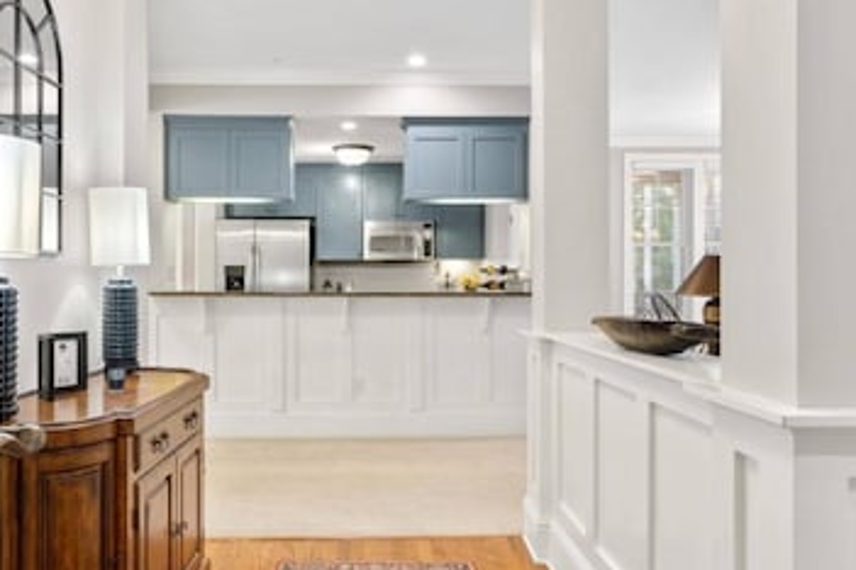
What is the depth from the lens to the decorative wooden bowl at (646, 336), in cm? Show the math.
Edges: (593, 325), (713, 336)
Real size across the view ≈ 33.9 cm
Size in the image = √((713 - 593)² + (336 - 325)²) = 121 px
Focal length ≈ 760 px
Distance from the camera = focal length · real size / size in the image = 760 · 33.9 / 121 = 212.9 cm
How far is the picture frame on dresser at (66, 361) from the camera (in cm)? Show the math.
Edges: (52, 332), (52, 398)
Real size across the view ≈ 19.2 cm
Size in the image = 398 - 332 = 66 px
Distance from the camera = focal length · real size / size in the image = 760 · 19.2 / 66 = 221.1 cm
